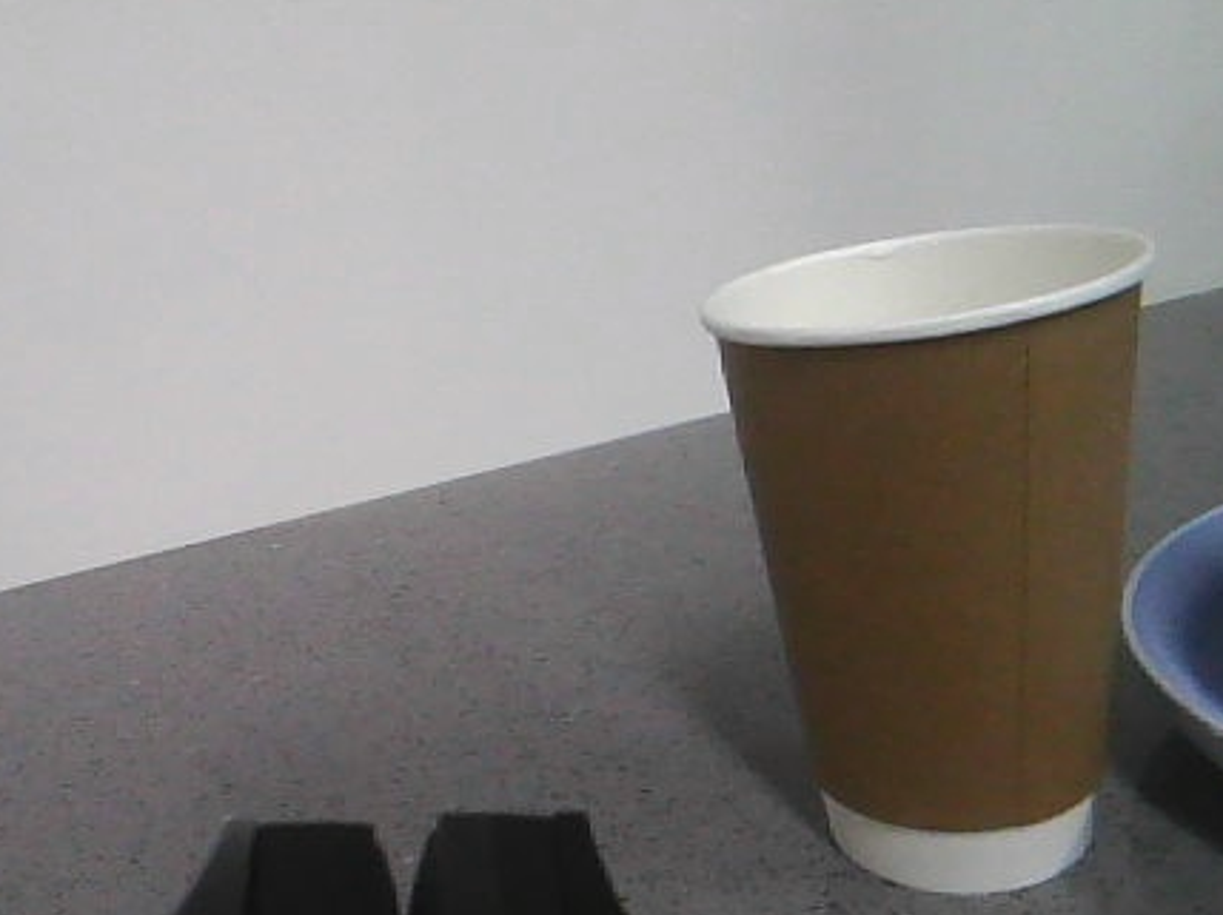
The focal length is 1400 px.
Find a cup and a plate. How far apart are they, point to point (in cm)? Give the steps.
Cup: at (939, 548), depth ≈ 27.4 cm
Plate: at (1215, 648), depth ≈ 35.1 cm
Gap in the image plane ≈ 10.0 cm
Depth gap = 35.1 - 27.4 = 7.7 cm
Distance = √(gap in the image plane² + depth gap²) = √(10.0² + 7.7²) = 12.6 cm
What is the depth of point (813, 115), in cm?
67.1
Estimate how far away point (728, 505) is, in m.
0.577
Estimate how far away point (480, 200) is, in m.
0.654
